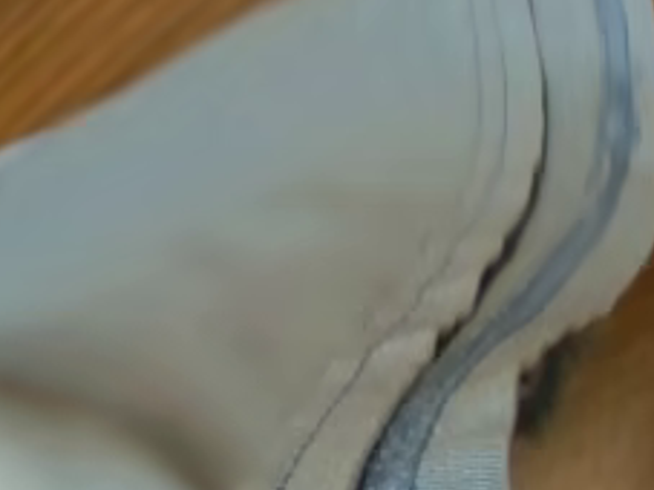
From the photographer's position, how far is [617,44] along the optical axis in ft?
0.916

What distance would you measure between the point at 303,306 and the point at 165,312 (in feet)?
0.151

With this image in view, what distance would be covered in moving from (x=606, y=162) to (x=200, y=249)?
0.414ft

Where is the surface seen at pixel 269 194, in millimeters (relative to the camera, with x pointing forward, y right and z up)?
(300, -19, 16)

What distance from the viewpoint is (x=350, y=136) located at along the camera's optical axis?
0.297 m

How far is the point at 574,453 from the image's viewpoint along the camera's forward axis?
0.286 metres

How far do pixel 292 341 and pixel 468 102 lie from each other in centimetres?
8.9

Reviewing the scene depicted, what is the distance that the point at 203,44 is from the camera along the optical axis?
32.6cm

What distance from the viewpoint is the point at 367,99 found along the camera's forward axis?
29.8 centimetres

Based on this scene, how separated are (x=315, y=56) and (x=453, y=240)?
7.8cm

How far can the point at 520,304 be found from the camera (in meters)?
0.270

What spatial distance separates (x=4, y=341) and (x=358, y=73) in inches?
5.82

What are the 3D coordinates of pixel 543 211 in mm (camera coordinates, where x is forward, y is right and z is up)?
(276, 62, 9)

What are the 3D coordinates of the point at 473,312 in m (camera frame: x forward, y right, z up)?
(0.271, 0.042, -0.020)

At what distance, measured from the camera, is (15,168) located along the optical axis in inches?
13.38

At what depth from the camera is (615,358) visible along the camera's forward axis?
0.928 ft

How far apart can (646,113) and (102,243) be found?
6.90 inches

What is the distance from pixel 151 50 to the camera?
335mm
